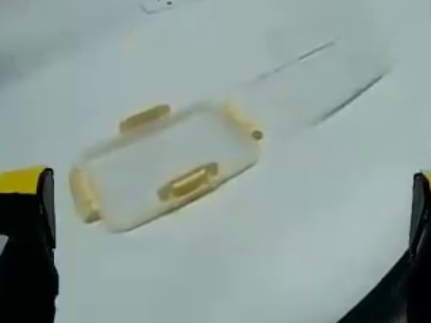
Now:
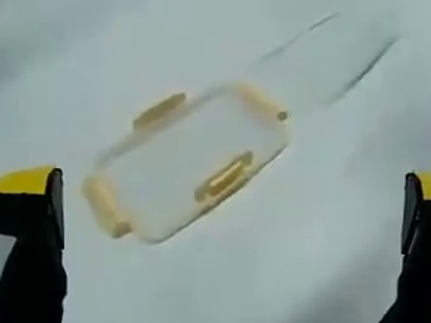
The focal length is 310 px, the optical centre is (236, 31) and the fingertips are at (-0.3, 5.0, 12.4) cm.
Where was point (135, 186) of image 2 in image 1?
[112, 181]
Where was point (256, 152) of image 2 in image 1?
[222, 164]
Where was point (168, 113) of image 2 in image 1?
[153, 122]
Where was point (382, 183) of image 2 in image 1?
[348, 204]
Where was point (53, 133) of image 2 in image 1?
[53, 129]
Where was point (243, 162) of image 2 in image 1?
[207, 171]
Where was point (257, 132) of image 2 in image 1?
[231, 147]
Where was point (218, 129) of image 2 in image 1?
[195, 141]
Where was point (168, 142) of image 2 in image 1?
[148, 147]
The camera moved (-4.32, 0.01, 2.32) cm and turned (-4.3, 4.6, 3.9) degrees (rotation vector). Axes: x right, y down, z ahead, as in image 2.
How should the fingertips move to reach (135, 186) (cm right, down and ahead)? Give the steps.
Match in image 1: (112, 181)
Lens distortion: too large to triangulate
Depth: about 24.1 cm
Right of the camera: about -9.0 cm
Down from the camera: about 13.8 cm
Offset = (right, down, depth) - fingertips = (-9.0, 13.8, 24.1) - (-0.3, 5.0, 12.4) = (-8.7, 8.8, 11.7) cm
If I closed now, would that point be between the fingertips? no
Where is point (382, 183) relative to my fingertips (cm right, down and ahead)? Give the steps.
Match in image 1: (348, 204)
Lens distortion: too large to triangulate
Depth: about 23.2 cm
Right of the camera: about 13.1 cm
Down from the camera: about 13.7 cm
Offset = (right, down, depth) - fingertips = (13.1, 13.7, 23.2) - (-0.3, 5.0, 12.4) = (13.4, 8.7, 10.8) cm
If I closed now, would that point be between the fingertips? no
